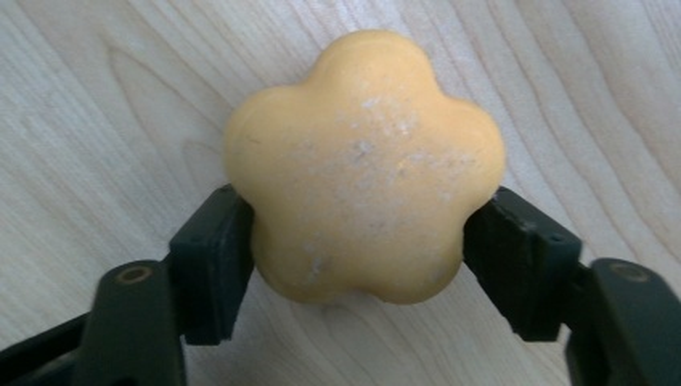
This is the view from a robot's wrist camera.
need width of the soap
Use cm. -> 5.7 cm
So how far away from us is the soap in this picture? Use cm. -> 6.7 cm
